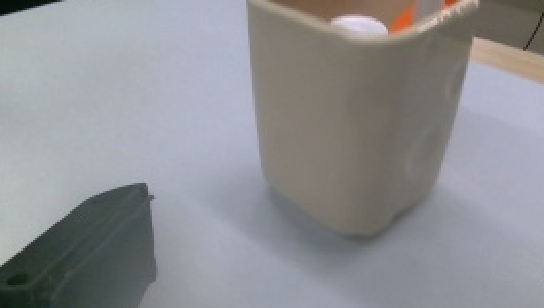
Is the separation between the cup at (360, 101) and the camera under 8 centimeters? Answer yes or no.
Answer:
no
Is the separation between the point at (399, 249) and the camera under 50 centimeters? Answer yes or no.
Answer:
yes
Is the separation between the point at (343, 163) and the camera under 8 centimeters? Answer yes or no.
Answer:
no
